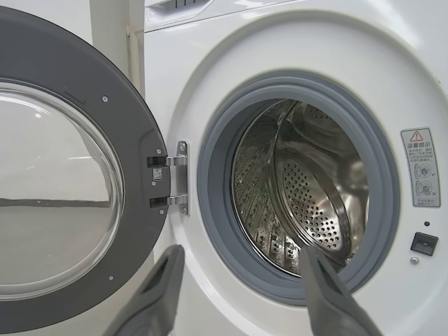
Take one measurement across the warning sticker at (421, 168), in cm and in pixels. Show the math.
Physical size ≈ 7.9 cm
Opposite edges: (415, 129), (428, 207)
Size in the image = √((428 - 415)² + (207 - 129)²) = 79 px
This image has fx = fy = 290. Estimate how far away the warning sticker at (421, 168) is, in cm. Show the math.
Distance from the camera = focal length × physical size / size in the image = 290 × 7.9 / 79 = 29.0 cm
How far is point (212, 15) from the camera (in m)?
0.394
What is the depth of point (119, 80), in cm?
41.5
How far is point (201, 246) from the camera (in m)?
0.547
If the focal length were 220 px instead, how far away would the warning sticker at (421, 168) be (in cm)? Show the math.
Distance from the camera = focal length × physical size / size in the image = 220 × 7.9 / 79 = 22.0 cm
